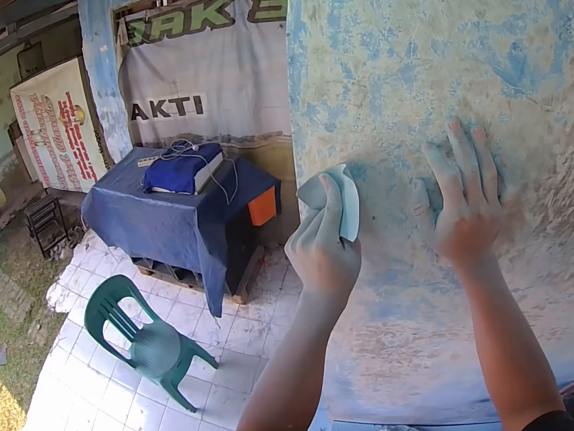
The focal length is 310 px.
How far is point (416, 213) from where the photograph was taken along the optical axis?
1.034 feet

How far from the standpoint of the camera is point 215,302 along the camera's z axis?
1.94 metres

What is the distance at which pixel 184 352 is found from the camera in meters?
1.67

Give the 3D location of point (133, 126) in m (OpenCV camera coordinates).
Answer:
(-1.494, -0.805, 2.602)

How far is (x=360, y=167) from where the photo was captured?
335mm

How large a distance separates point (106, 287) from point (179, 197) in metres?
0.74

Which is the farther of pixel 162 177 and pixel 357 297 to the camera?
pixel 162 177

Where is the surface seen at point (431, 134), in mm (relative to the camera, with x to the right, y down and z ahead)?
(145, -84, 285)

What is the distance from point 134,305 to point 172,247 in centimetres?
92.8

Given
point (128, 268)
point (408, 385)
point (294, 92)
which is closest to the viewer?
point (294, 92)

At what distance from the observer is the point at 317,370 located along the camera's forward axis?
365 millimetres

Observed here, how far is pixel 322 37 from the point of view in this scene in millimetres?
250

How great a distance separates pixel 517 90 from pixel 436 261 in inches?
10.45

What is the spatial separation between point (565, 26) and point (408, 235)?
1.044 feet

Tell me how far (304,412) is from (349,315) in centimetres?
23.6

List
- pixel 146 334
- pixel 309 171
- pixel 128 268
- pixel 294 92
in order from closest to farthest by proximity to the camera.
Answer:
1. pixel 294 92
2. pixel 309 171
3. pixel 146 334
4. pixel 128 268

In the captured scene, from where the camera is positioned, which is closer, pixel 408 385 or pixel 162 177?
pixel 408 385

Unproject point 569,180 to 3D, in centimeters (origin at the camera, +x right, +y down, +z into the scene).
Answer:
(33.0, -4.3, 25.3)

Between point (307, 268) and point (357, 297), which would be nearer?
point (307, 268)

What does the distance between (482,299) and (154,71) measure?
265.4 centimetres

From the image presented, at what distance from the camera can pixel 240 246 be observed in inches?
96.01

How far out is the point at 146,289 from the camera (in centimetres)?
278.8

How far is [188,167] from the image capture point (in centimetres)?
182.9
